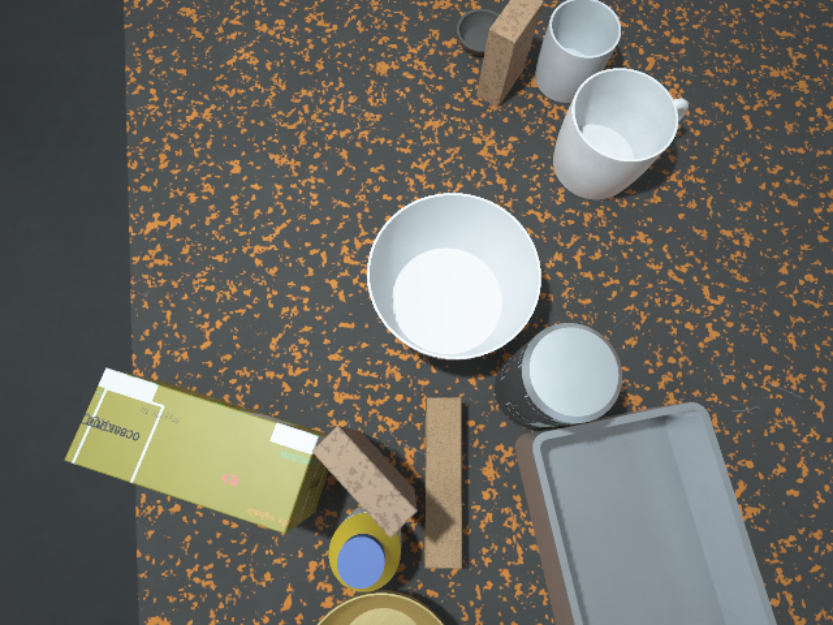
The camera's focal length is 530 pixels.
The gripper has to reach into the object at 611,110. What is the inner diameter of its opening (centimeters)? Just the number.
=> 8
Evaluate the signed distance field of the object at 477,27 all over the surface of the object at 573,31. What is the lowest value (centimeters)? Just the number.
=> 4
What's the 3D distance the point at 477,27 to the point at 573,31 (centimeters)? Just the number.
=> 10
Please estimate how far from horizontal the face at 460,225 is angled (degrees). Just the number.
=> 78
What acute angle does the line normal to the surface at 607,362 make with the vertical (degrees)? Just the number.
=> 1
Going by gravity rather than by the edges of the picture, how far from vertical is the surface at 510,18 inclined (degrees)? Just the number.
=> 90
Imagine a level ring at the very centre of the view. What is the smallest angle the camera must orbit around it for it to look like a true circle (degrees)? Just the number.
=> 14
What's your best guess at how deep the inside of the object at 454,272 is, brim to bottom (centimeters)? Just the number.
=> 8
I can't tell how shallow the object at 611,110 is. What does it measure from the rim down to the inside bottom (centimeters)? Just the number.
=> 7
